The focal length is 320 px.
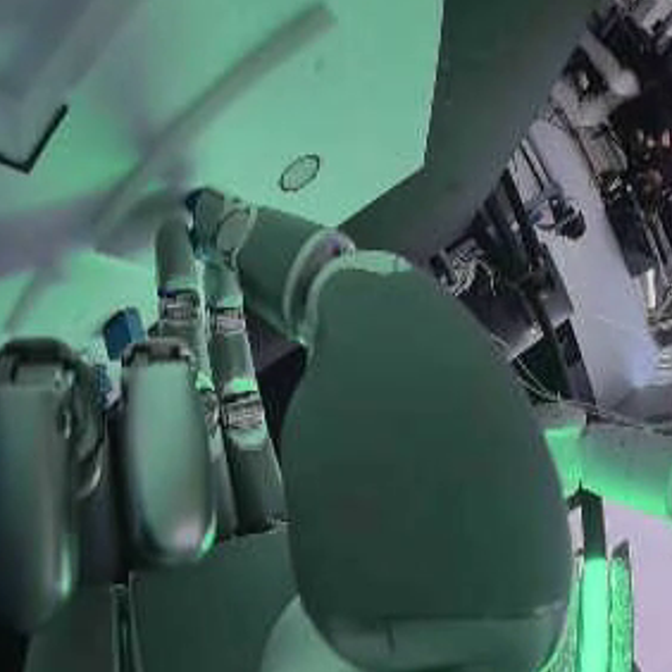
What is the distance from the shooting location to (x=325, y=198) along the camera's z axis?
19.3cm

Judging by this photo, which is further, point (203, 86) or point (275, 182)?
point (275, 182)

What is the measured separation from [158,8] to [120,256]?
90mm

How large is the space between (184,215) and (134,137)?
0.043 metres

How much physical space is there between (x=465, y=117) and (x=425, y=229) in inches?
8.33

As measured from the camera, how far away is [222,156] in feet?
0.359

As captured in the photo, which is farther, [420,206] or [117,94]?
[420,206]

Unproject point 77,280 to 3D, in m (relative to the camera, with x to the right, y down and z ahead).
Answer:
(-0.113, -0.021, 0.111)

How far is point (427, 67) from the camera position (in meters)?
0.137

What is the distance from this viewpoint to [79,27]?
0.037m

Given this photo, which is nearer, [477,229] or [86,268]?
[86,268]

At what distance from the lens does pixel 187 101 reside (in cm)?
8.3

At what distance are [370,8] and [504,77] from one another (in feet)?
0.472

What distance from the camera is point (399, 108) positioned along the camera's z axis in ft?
0.509

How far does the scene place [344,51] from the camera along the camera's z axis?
10.4cm

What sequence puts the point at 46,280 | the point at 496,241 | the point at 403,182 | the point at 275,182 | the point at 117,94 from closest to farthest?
the point at 117,94 → the point at 46,280 → the point at 275,182 → the point at 403,182 → the point at 496,241

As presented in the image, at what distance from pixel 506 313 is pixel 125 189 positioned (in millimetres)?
1550

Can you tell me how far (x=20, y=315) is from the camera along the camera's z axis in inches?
3.92

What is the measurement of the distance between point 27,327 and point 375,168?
212 mm

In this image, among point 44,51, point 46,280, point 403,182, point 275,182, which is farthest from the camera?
point 403,182

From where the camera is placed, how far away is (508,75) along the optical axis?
180mm

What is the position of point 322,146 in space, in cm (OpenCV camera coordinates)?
(-0.5, -7.4, 14.6)

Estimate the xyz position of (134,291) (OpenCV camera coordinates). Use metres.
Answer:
(-0.104, -0.019, 0.145)
